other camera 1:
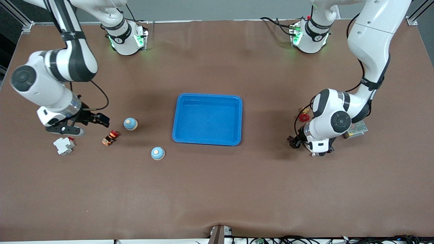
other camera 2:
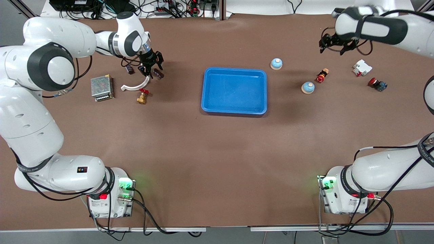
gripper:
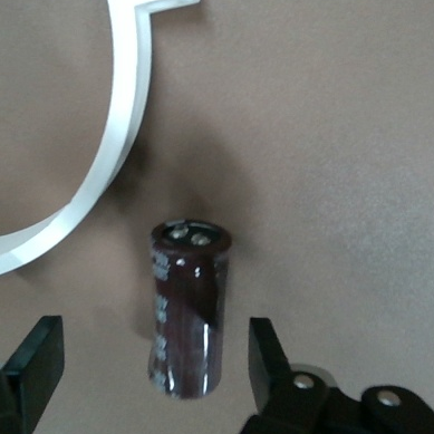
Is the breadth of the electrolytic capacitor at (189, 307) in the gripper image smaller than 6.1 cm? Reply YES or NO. YES
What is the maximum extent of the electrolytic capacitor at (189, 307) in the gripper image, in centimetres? 6.6 cm
